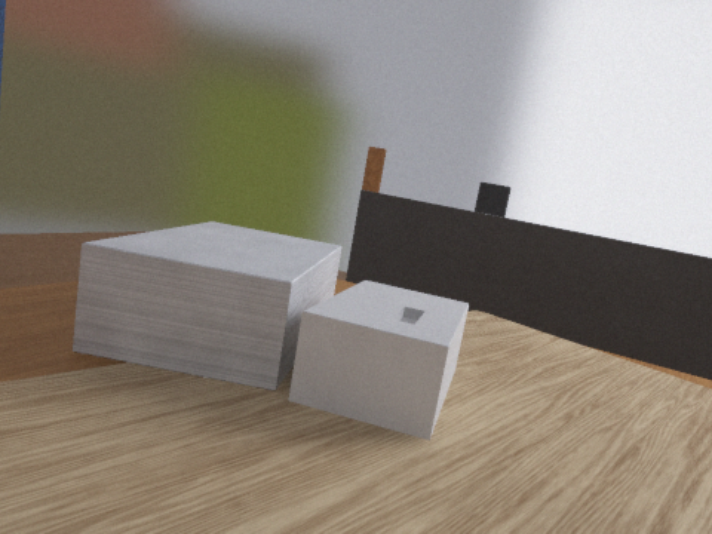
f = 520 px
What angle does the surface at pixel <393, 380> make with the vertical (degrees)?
0

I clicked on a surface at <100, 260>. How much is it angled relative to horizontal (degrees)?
90

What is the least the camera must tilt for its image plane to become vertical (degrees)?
10

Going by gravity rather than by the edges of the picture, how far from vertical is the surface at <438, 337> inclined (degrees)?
88

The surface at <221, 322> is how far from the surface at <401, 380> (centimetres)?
11

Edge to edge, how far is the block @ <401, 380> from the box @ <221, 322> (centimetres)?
1

